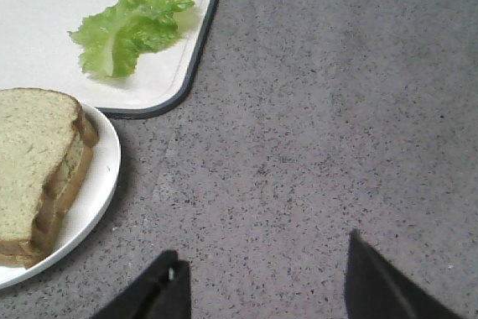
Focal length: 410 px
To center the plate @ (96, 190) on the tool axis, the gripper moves 129 millimeters left and 61 millimeters down.
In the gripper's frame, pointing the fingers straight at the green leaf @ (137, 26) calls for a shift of 129 millimeters left and 53 millimeters up.
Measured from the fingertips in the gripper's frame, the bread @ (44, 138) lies 164 millimeters left, 21 millimeters down and 201 millimeters forward.
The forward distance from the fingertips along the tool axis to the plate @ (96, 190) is 195 millimeters.
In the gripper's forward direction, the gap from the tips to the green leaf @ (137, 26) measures 353 millimeters.
